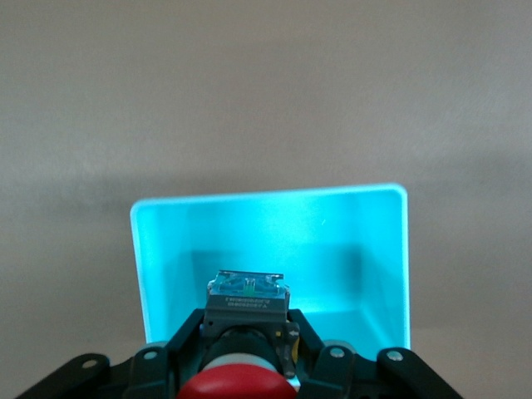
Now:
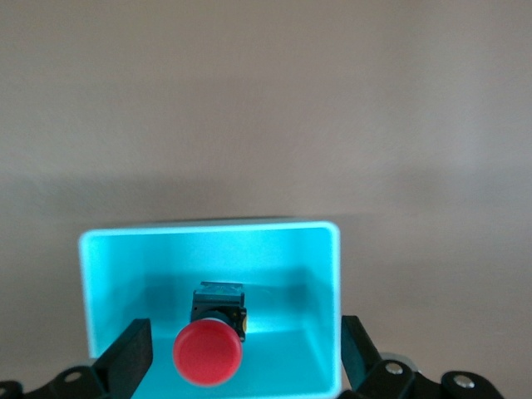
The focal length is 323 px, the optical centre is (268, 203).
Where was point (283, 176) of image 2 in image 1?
[339, 142]
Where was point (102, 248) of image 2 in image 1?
[150, 219]
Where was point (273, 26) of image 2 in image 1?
out of view
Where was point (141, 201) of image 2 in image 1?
[187, 172]
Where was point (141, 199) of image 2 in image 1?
[187, 169]
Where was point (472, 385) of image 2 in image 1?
on the gripper
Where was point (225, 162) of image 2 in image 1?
[275, 127]
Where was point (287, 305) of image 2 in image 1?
[342, 283]
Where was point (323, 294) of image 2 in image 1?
[389, 270]
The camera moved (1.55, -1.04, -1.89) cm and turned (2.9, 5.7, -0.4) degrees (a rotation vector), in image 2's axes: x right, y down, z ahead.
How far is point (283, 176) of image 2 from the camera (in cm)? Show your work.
In image 1: (339, 142)
Lens distortion: small
With the camera's turn undone = (339, 142) rotated by (-2.9, -5.7, 0.4) degrees = (306, 160)
Shift in x = 306 − 283 = 23 px
Pixels from centre = 306 − 268 = 38 px
Depth = (focal length × move right − pixels from centre × move ahead) ÷ shift = (323 × 1.55 − 38 × (-1.89)) ÷ 23 = (500.65 − (-71.82)) ÷ 23 = 572.47 ÷ 23 = 24.9 cm
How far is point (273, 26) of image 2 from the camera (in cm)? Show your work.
In image 1: out of view, so can't triangulate
Depth by eye ≈ 24.1 cm
